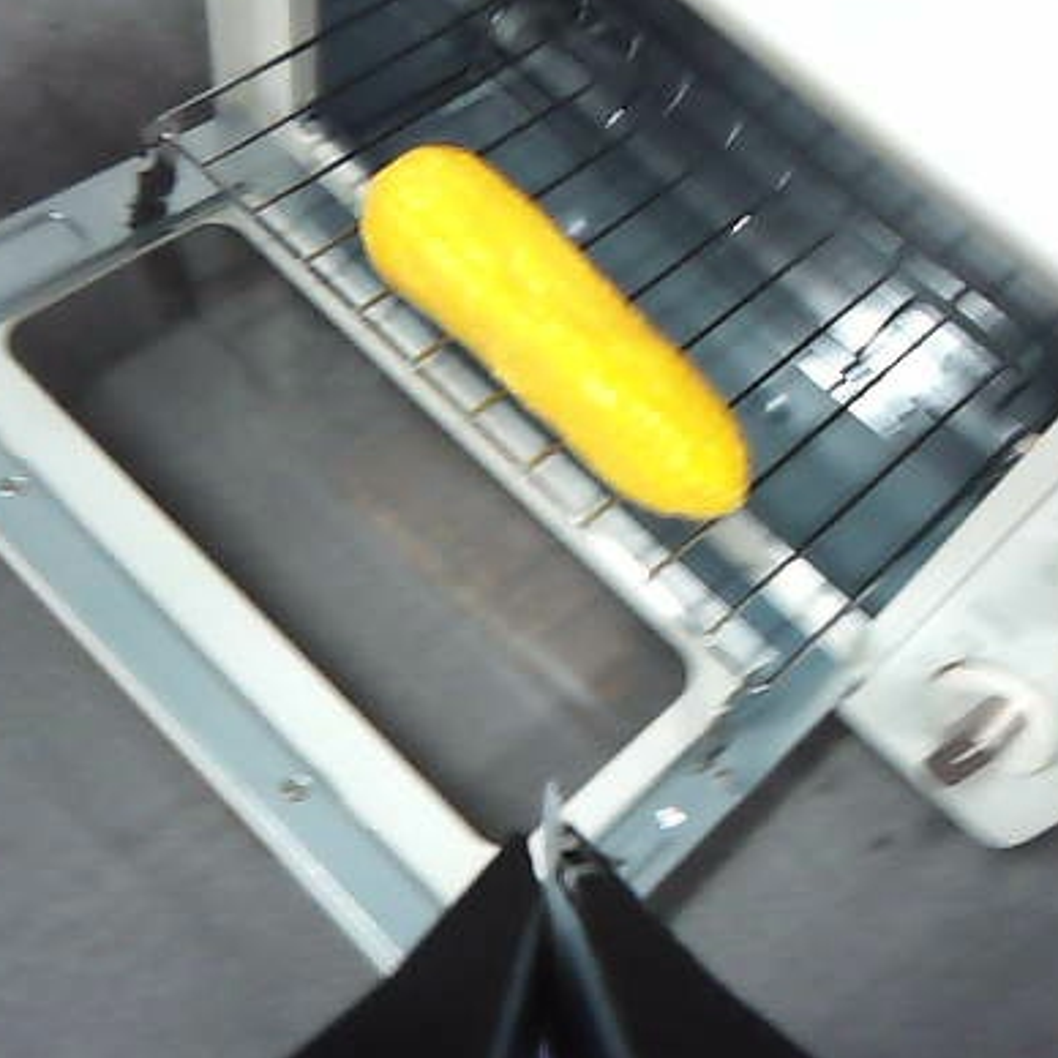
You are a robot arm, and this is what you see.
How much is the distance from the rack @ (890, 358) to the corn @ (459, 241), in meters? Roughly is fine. They're about 0.20 m apart.
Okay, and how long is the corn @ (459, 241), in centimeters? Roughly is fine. Approximately 13 cm.
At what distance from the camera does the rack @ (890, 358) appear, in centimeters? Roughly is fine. Close to 46 cm.
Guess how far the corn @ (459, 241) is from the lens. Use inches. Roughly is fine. Roughly 13 in from the viewpoint.
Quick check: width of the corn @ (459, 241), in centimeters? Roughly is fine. roughly 4 cm
